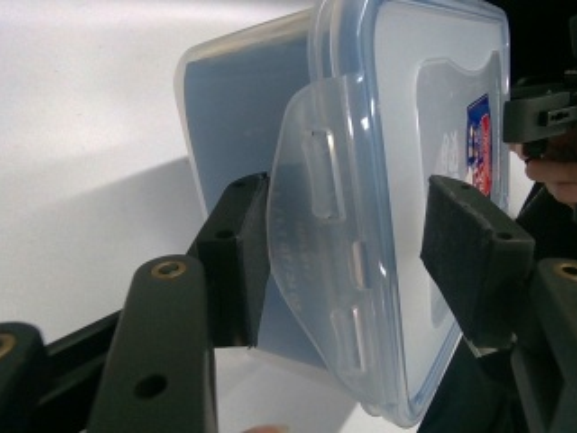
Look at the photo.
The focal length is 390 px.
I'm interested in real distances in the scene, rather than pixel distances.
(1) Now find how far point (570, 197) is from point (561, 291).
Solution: 10.4 in.
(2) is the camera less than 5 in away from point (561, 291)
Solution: Yes.
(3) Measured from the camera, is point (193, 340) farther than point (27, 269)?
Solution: No.
